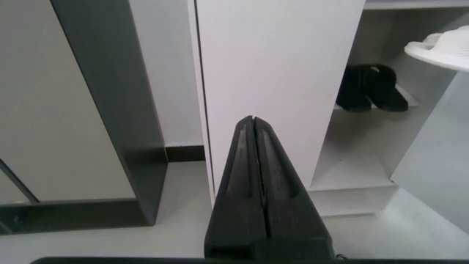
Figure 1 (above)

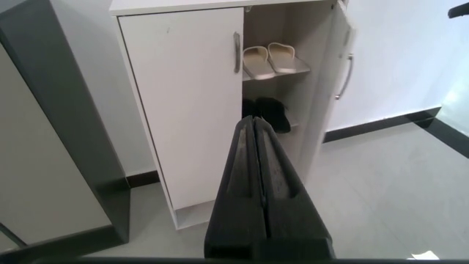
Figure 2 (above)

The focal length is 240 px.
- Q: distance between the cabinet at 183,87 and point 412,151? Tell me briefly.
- About 121.4 cm, straight-line.
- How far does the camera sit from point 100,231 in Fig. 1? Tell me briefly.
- Looks like 67.6 cm.
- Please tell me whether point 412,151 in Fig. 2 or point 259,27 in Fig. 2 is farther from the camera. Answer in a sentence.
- It's point 412,151 in Fig. 2.
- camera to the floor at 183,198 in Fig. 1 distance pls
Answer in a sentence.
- I'd say 76.1 cm.
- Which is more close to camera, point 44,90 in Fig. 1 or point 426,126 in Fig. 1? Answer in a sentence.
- Point 44,90 in Fig. 1 is nearer the lens.
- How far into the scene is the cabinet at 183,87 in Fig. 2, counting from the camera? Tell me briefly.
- About 53.8 cm from the camera.
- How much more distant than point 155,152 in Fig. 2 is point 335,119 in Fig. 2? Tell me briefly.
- by 59.5 cm
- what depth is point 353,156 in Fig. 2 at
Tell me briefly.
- 115.5 cm from the camera.
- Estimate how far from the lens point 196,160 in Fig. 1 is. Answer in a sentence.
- Point 196,160 in Fig. 1 sits about 87.0 cm away.
